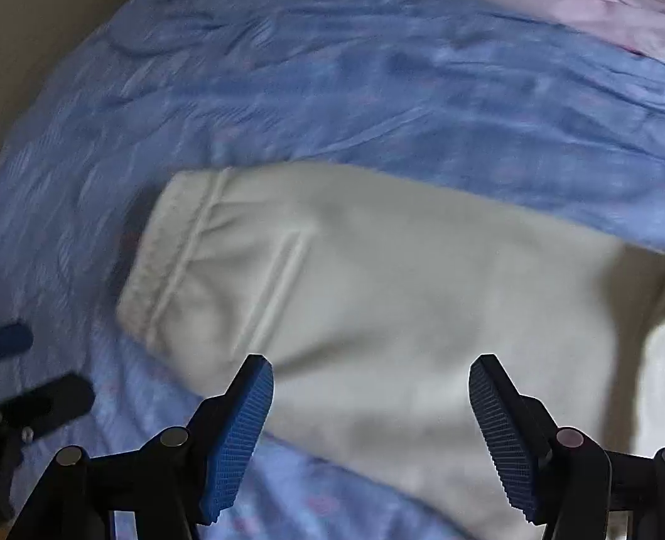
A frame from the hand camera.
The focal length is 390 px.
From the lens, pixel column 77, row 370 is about 12 inches away.
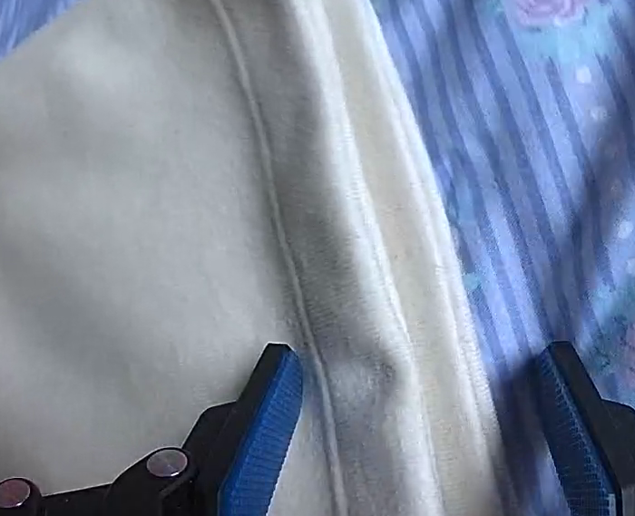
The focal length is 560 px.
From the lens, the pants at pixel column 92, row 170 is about 6 inches away.
